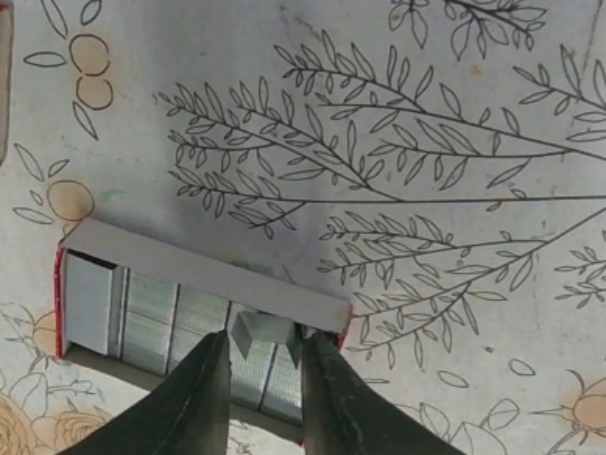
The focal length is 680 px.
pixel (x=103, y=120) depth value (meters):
0.150
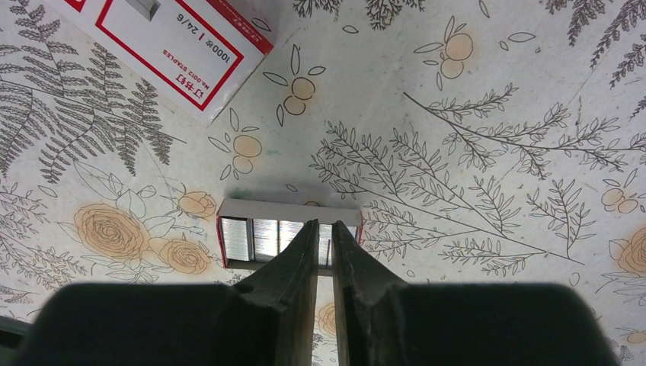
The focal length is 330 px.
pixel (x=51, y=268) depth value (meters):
0.197
